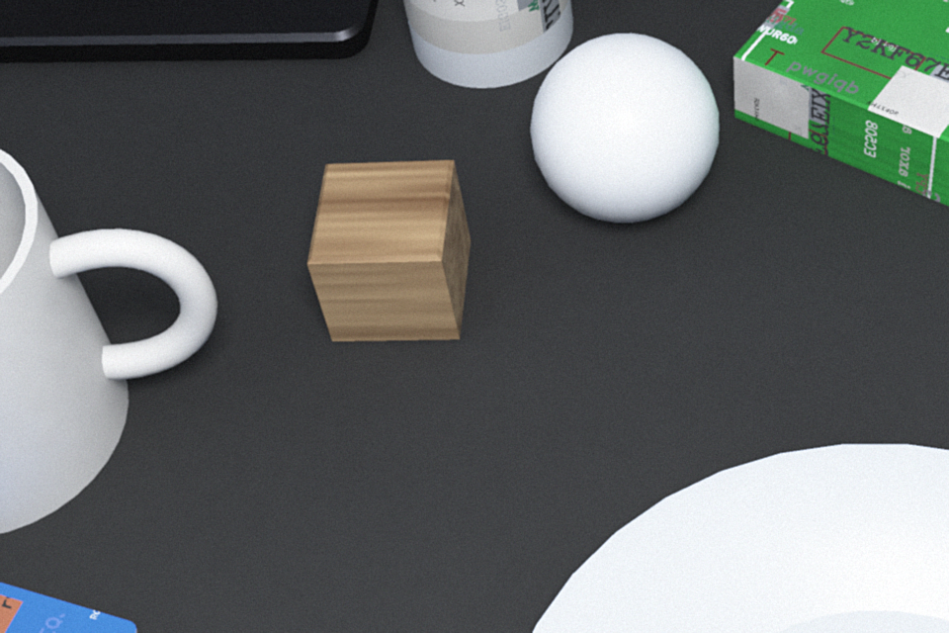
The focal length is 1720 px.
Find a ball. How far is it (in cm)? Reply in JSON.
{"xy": [625, 128], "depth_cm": 47.7}
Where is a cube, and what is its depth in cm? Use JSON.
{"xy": [390, 251], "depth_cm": 47.4}
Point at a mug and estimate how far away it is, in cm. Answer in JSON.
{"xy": [71, 348], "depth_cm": 46.0}
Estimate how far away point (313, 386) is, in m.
0.496
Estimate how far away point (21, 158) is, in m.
0.572
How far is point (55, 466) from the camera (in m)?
0.471
